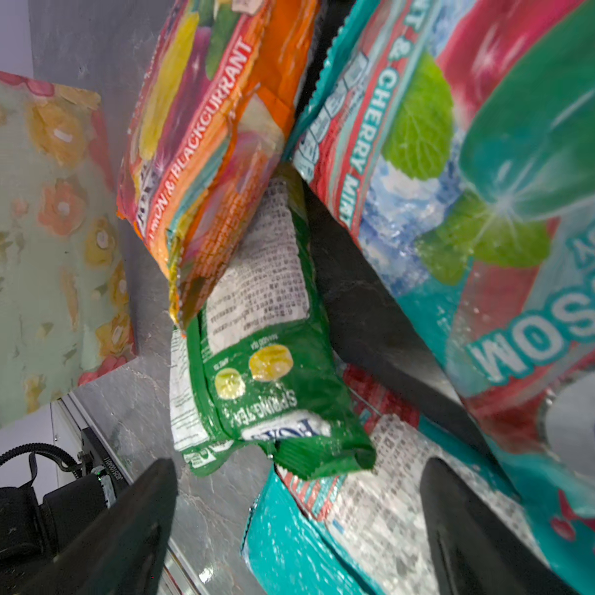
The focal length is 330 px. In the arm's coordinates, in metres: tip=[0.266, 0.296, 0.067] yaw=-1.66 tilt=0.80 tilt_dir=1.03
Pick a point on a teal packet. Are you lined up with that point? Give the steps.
Teal packet: pixel (357, 514)
Where the gripper would land if lowered vertically: (333, 451)
Gap right in the image: about 0.004 m
Gap up in the image: about -0.025 m
Image right, in the arm's axes = (cos(yaw), sin(yaw)) = (cos(-1.66), sin(-1.66)) = (-0.089, -0.996)
Image up, in the arm's axes = (-sin(yaw), cos(yaw)) = (0.996, -0.089)
Move = gap right * image right + gap up * image up = 0.004 * (-0.089, -0.996) + (-0.025) * (0.996, -0.089) = (-0.025, -0.002) m
Target = tip + move = (0.266, 0.296) + (-0.025, -0.002) = (0.241, 0.294) m
Length of the move = sqrt((-0.025)^2 + (-0.002)^2) = 0.025 m
Lined up (within 0.02 m)? 0.025 >= 0.02, so no
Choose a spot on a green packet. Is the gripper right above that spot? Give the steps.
Green packet: pixel (264, 361)
Where the gripper would land if lowered vertically: (333, 451)
Gap right in the image: about -0.024 m
Gap up in the image: about 0.025 m
Image right, in the arm's axes = (cos(yaw), sin(yaw)) = (cos(-1.66), sin(-1.66)) = (-0.089, -0.996)
Image up, in the arm's axes = (-sin(yaw), cos(yaw)) = (0.996, -0.089)
Move = gap right * image right + gap up * image up = -0.024 * (-0.089, -0.996) + 0.025 * (0.996, -0.089) = (0.027, 0.022) m
Target = tip + move = (0.266, 0.296) + (0.027, 0.022) = (0.293, 0.318) m
Length of the move = sqrt(0.027^2 + 0.022^2) = 0.035 m
Lined up (within 0.02 m)? 0.035 >= 0.02, so no
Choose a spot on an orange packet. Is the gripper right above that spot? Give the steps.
Orange packet: pixel (218, 154)
Where the gripper would land if lowered vertically: (333, 451)
Gap right in the image: about -0.029 m
Gap up in the image: about 0.087 m
Image right, in the arm's axes = (cos(yaw), sin(yaw)) = (cos(-1.66), sin(-1.66)) = (-0.089, -0.996)
Image up, in the arm's axes = (-sin(yaw), cos(yaw)) = (0.996, -0.089)
Move = gap right * image right + gap up * image up = -0.029 * (-0.089, -0.996) + 0.087 * (0.996, -0.089) = (0.089, 0.021) m
Target = tip + move = (0.266, 0.296) + (0.089, 0.021) = (0.355, 0.317) m
Length of the move = sqrt(0.089^2 + 0.021^2) = 0.091 m
Lined up (within 0.02 m)? 0.091 >= 0.02, so no
